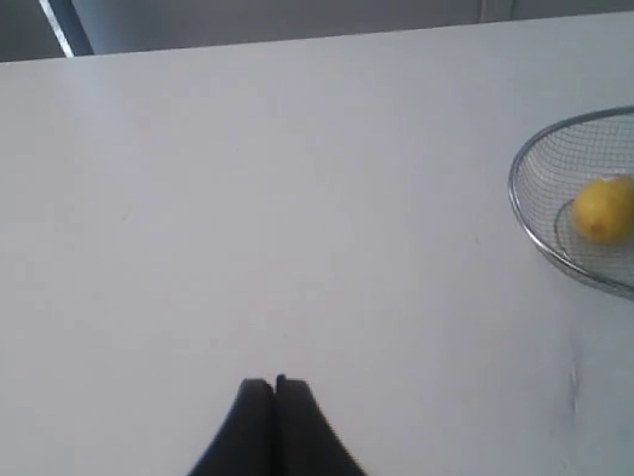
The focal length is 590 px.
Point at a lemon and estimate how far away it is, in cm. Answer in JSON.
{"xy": [609, 210], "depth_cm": 49.8}
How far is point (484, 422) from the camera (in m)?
0.47
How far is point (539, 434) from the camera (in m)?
0.46
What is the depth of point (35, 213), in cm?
66.6
